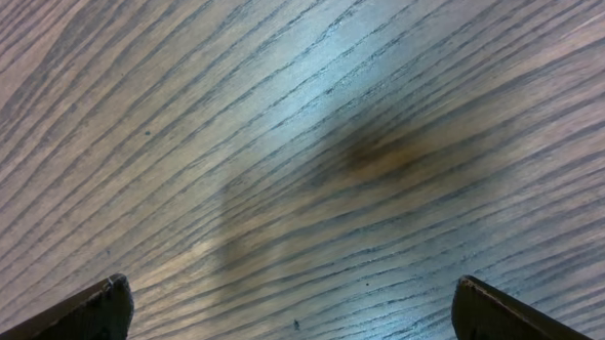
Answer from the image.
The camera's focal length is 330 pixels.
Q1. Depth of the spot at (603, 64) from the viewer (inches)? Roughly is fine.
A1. 5 in

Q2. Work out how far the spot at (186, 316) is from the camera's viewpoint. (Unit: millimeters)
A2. 161 mm

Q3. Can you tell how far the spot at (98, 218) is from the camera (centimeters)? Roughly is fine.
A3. 16 cm

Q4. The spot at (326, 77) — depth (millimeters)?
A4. 132 mm

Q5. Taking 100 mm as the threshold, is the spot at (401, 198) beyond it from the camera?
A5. yes

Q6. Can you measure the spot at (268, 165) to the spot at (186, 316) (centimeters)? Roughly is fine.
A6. 9 cm

